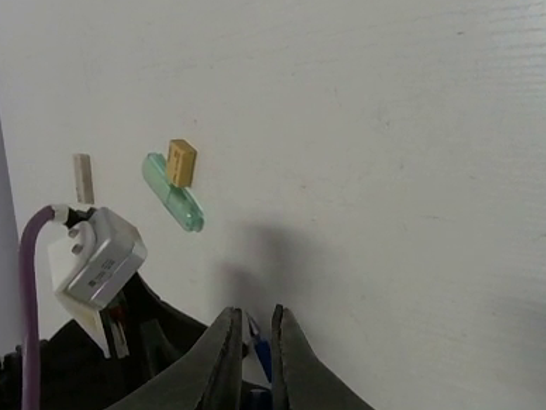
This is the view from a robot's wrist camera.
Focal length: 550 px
**Estimate depth: the spot at 16,109.**
31.7 inches

**depth from camera for the spot at 97,182**
23.9 inches

**Is the separation between the spot at 104,312 and the camera under 20 inches? (yes/no)**
yes

**Estimate the distance from the camera to the spot at 415,264.**
11.2 inches

**What depth does the camera see the spot at 210,19 at?**
15.8 inches

**The spot at 300,378: more than 7 inches from the lens or not? (yes/no)**
no

